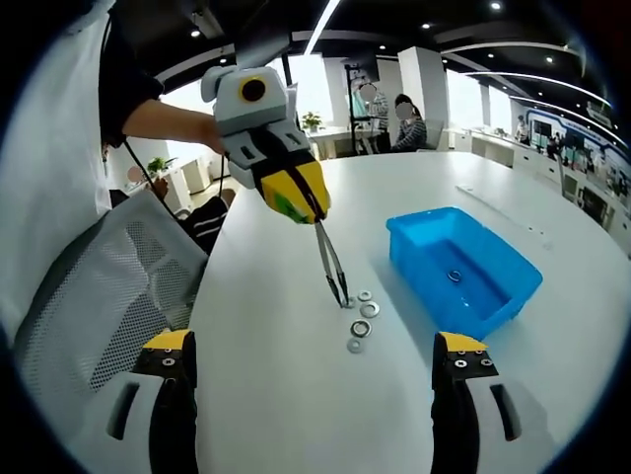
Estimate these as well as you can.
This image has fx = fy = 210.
Input: I need the actual distance from the washers at column 361, row 330 to the point at column 315, row 119, not the on-screen one. Use centimeters. Tell me briefly.
Output: Around 330.1 centimeters, point to point.
Input: Less than 28 centimeters from the camera: is that where the washers at column 361, row 330 is? Reply YES or NO.
Output: YES
Input: I need to know which is nearer the camera, the point at column 193, row 262 or the point at column 247, row 327. Tell me briefly.
Output: The point at column 247, row 327, I think.
Input: What's the camera depth reading for the point at column 434, row 218? Use centimeters. Tell me briefly.
Output: Approximately 24.4 centimeters.
Input: How far away does the point at column 315, row 119 sit from the point where this was shot? Use centimeters. Tell me briefly.
Output: Roughly 283.6 centimeters.
Input: What depth does the camera see the point at column 281, row 277 at? Use centimeters. Tell me briefly.
Output: 25.2 centimeters, roughly.
